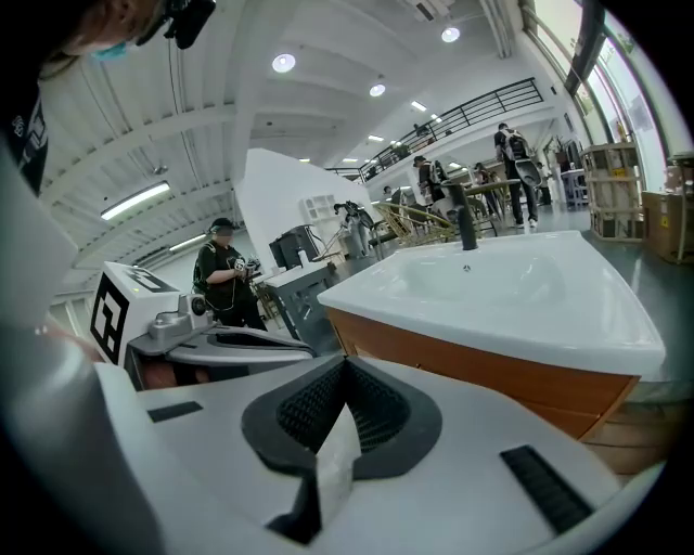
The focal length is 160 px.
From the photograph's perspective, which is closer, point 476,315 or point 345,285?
point 476,315

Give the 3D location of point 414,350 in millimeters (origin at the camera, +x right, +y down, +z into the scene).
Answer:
(110, 117, 235)

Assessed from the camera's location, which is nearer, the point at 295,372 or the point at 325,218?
the point at 295,372

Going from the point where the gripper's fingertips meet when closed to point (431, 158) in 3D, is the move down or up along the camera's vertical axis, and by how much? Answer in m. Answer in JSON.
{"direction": "up", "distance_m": 4.028}

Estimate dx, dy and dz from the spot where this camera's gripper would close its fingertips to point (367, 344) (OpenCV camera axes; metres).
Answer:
(0.058, 0.103, 0.256)

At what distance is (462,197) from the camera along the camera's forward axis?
1.120ft

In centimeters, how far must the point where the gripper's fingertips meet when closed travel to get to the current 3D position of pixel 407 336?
17.1

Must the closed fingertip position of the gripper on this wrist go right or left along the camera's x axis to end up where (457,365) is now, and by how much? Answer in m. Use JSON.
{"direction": "right", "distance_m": 0.156}

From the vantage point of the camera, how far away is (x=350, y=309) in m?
0.343

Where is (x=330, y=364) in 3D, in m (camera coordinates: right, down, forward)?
(-0.009, 0.054, 0.094)

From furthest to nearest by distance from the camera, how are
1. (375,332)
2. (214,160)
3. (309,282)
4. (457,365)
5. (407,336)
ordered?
(214,160), (309,282), (375,332), (407,336), (457,365)

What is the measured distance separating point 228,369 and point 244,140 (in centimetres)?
273.7

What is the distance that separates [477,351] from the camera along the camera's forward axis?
0.146 m

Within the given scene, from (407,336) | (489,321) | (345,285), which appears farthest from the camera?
(345,285)

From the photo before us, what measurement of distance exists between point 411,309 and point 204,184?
13.271 ft

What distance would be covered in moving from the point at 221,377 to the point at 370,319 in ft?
0.829

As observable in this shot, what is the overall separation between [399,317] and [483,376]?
0.139 metres

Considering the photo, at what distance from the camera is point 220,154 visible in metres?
1.849

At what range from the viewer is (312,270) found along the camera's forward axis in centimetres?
116.5

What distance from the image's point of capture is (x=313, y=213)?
3.981 metres

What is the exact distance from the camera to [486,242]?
14.50 inches

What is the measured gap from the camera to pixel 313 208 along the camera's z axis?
3.988 m

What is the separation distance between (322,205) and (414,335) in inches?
176.12

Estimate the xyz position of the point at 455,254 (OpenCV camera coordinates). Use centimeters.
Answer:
(30.5, -6.3, 39.7)

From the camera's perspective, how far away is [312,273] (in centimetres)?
113.5

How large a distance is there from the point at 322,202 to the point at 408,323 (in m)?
4.505

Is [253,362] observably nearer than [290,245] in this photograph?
Yes
